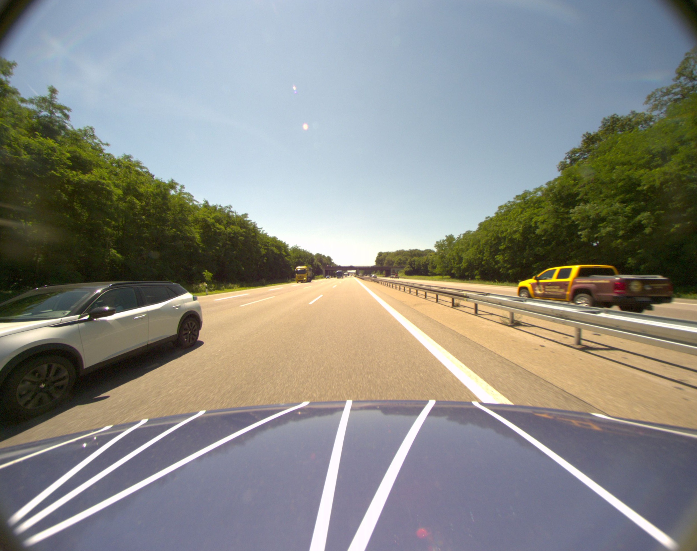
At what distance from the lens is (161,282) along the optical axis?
29.3m

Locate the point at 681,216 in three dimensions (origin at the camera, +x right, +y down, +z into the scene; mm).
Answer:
(25717, -4748, 18998)

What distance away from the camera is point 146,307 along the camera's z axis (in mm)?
4647

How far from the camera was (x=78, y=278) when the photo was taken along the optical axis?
20.7 metres

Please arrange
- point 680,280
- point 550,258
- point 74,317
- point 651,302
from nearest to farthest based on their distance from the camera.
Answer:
point 74,317 < point 680,280 < point 651,302 < point 550,258

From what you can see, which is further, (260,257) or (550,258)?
(260,257)

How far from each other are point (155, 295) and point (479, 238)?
54211mm

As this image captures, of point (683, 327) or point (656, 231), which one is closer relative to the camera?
point (683, 327)

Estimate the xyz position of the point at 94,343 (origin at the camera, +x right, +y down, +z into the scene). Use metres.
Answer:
(-3.65, 0.94, 3.50)

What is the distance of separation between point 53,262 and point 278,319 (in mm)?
22203

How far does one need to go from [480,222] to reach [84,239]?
5597cm

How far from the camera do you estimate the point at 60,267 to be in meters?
18.1

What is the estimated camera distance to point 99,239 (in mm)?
22564

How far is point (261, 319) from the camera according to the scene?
31.9 ft

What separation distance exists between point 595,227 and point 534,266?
15513 millimetres

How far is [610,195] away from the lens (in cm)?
2306

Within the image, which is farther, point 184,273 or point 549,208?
point 184,273

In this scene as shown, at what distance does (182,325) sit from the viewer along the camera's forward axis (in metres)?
5.29

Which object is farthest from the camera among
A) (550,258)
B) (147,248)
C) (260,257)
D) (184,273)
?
(260,257)

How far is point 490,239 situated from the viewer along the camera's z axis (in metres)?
48.1

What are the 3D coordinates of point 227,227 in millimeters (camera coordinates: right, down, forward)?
(-20624, -8584, 41419)

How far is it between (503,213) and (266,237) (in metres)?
46.5

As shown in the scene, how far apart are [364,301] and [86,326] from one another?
476 inches
